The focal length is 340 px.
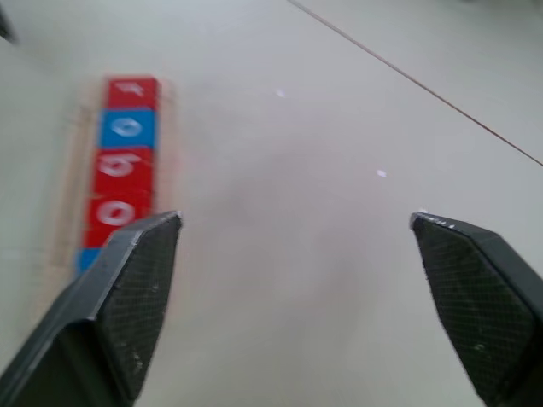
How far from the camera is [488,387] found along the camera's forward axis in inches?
2.62

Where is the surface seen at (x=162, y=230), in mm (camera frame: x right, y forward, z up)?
(-27, 84, -7)

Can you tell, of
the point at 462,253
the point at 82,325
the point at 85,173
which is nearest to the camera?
the point at 82,325

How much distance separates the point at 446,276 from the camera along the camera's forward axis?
82 millimetres

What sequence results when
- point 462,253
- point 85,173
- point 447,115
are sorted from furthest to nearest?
point 447,115, point 85,173, point 462,253

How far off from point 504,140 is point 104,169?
266mm

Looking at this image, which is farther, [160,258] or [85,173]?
[85,173]

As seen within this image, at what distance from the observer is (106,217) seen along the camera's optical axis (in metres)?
0.17

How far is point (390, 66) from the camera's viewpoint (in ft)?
0.90

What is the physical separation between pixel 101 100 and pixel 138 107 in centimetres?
3.5

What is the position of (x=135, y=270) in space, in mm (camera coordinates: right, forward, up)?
(-27, 67, -14)

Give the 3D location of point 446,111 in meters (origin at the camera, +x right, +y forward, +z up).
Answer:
(0.129, 0.248, 0.068)

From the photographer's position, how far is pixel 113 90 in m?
0.21

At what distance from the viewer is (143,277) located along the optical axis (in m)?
0.07

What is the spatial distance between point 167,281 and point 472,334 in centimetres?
7.2

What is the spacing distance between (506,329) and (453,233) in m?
0.02

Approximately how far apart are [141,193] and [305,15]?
225mm

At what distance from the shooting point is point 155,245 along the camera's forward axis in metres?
0.08

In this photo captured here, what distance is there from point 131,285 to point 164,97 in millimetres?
200

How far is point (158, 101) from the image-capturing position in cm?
22.3

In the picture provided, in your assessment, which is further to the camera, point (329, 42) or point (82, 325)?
point (329, 42)

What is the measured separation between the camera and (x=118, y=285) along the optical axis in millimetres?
60
